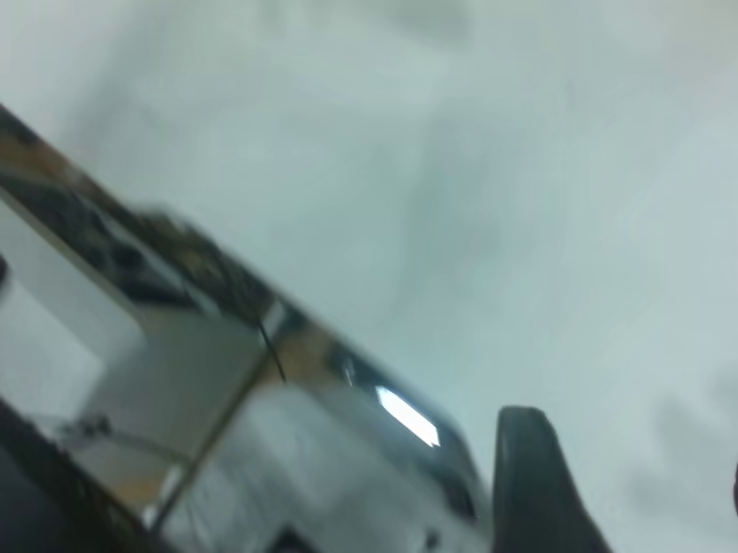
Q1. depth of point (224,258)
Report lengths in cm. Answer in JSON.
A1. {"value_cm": 57.4}

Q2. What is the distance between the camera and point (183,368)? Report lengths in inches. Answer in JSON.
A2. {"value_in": 22.3}

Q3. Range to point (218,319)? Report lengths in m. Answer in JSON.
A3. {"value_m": 0.561}

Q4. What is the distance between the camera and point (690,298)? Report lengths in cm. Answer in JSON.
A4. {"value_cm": 43.4}

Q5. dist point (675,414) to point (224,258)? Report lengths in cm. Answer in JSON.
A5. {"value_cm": 35.0}

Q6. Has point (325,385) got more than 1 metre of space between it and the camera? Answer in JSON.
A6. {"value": false}

